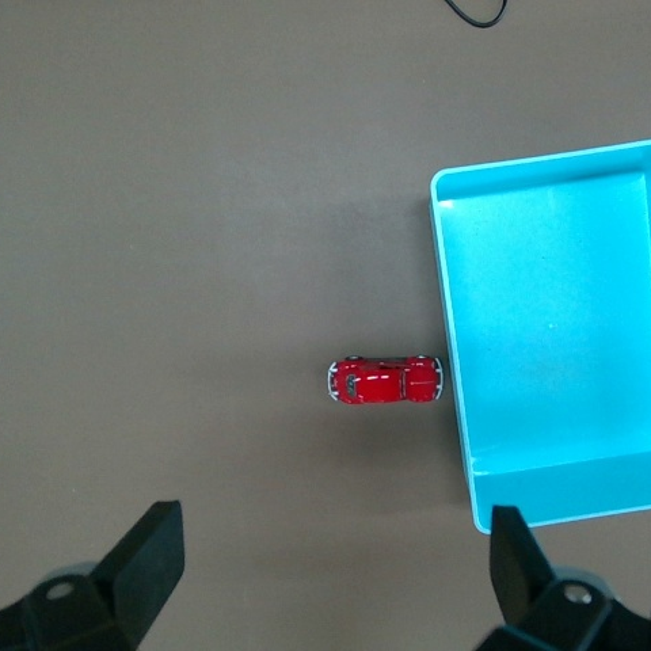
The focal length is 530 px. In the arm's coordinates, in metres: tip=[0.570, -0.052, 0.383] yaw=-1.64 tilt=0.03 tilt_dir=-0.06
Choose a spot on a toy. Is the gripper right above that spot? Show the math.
Toy: at (360, 380)
Where the gripper would land: (362, 352)
Offset right in the picture ~ -0.002 m
Offset up in the picture ~ -0.022 m
Picture right, in the arm's axes = (cos(yaw), sin(yaw)) = (cos(-1.64), sin(-1.64)) = (-0.069, -0.998)
Picture up, in the arm's axes = (-sin(yaw), cos(yaw)) = (0.998, -0.069)
Move = offset right * picture right + offset up * picture up = -0.002 * (-0.069, -0.998) + (-0.022) * (0.998, -0.069) = (-0.022, 0.004) m
Target = tip + move = (0.570, -0.052) + (-0.022, 0.004) = (0.548, -0.048) m
Length of the move = sqrt((-0.022)**2 + 0.004**2) = 0.022 m
Lined up (within 0.02 m)? 0.022 >= 0.02, so no
